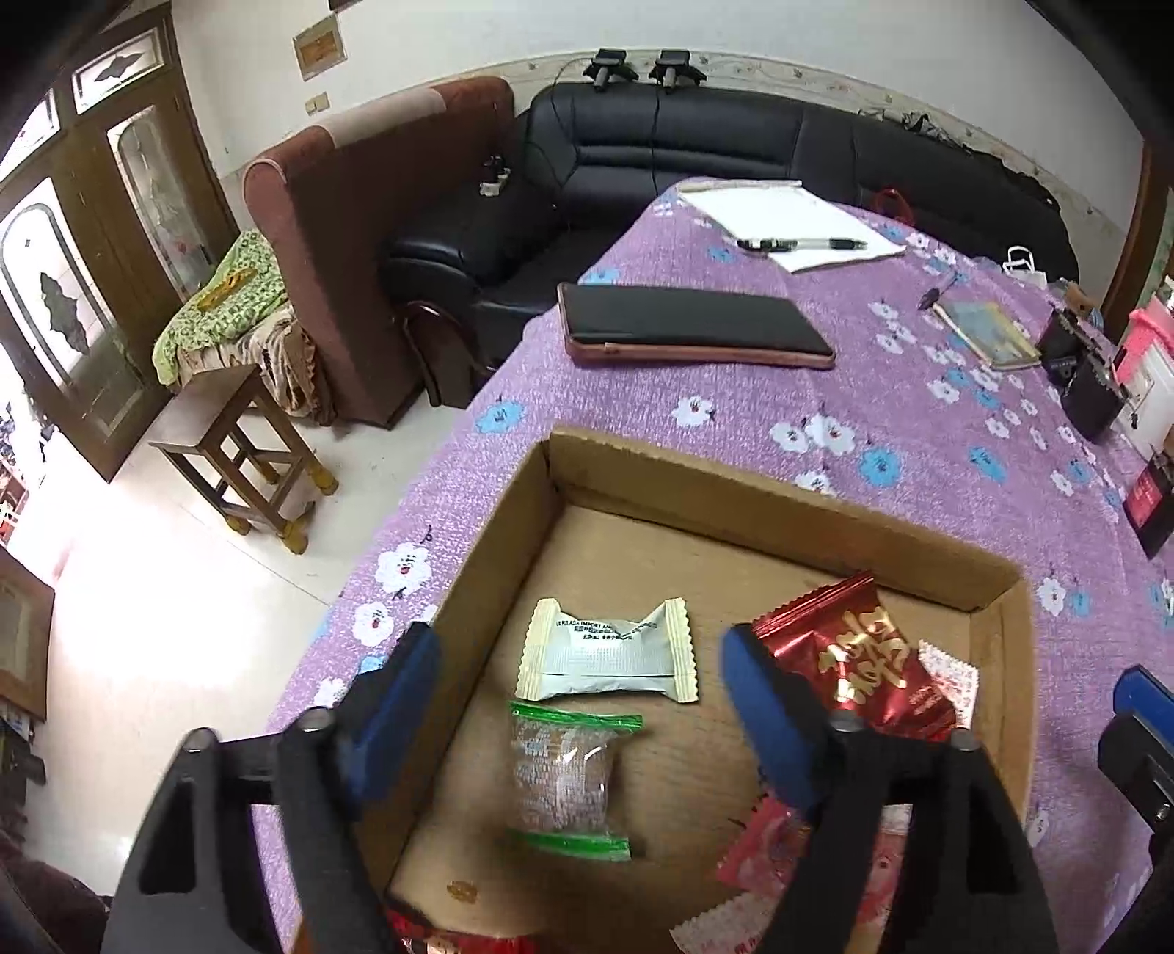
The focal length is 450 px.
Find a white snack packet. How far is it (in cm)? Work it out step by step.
Pixel: (610, 654)
Opposite edges: (522, 650), (693, 650)
Size in the image = 693 - 522 = 171 px
Physical size ≈ 5.5 cm
Distance from the camera = focal length · physical size / size in the image = 450 · 5.5 / 171 = 14.5 cm
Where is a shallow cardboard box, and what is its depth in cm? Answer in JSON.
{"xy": [734, 507], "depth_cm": 15.1}
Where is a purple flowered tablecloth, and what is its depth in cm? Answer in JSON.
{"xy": [918, 412], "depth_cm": 20.5}
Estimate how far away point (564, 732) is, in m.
0.117
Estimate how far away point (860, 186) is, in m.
0.803
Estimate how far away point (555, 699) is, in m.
0.141
